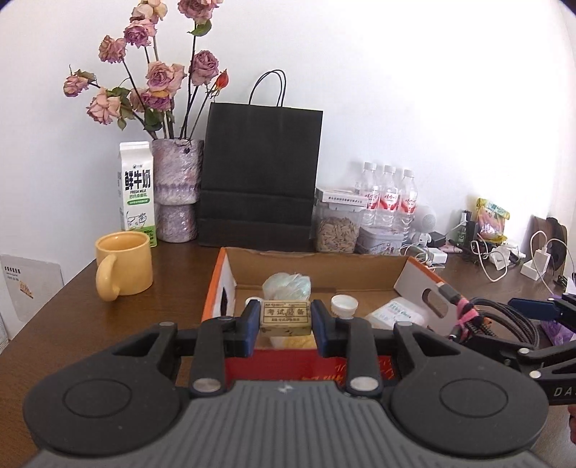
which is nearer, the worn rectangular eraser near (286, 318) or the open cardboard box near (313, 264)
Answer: The worn rectangular eraser.
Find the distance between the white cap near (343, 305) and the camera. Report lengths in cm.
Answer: 38.4 cm.
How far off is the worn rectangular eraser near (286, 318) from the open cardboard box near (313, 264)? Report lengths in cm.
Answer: 30.2 cm.
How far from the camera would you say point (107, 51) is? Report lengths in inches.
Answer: 14.1 in.
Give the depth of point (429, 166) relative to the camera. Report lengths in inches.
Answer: 28.5 in.
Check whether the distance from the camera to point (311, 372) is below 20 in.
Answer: Yes.
